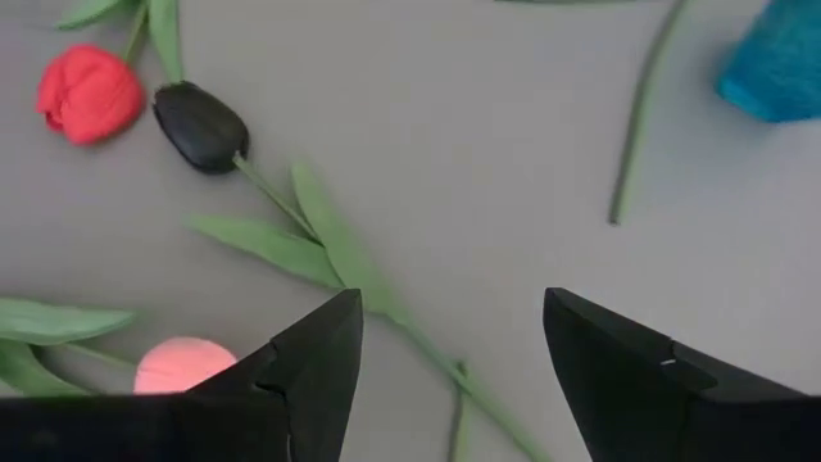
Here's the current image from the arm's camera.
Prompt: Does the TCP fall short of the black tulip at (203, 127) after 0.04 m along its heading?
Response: Yes.

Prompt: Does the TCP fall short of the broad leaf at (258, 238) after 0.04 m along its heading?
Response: Yes.

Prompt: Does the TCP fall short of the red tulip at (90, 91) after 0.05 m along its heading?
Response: Yes.

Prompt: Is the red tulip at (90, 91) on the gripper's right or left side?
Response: Left.

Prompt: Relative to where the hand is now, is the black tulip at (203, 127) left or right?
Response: Left.

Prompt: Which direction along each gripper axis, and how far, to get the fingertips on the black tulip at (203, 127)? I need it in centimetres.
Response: 11 cm left / 3 cm up / 10 cm forward.

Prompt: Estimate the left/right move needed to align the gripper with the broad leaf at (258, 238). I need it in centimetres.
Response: 9 cm left.

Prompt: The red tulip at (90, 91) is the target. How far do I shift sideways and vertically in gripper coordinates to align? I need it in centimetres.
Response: 16 cm left / 5 cm up.

